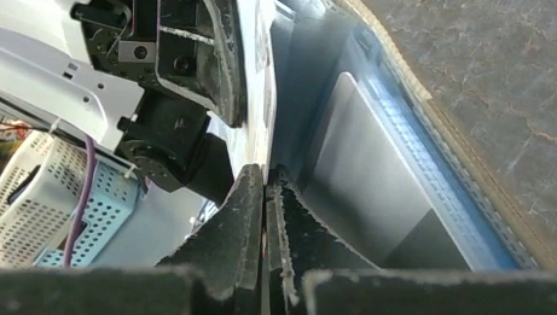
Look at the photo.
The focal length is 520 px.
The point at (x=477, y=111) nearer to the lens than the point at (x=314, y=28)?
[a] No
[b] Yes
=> a
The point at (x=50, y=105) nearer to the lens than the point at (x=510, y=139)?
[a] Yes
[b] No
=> b
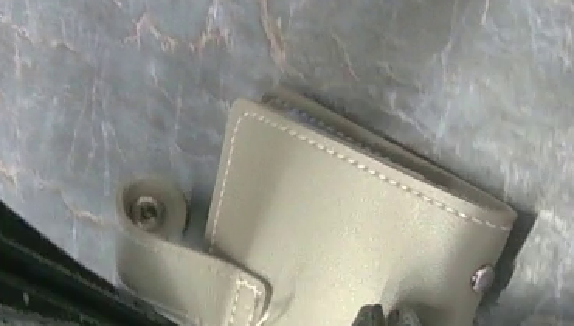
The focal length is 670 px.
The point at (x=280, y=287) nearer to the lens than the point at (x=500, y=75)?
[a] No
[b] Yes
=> a
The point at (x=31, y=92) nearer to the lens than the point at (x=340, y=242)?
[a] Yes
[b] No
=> b
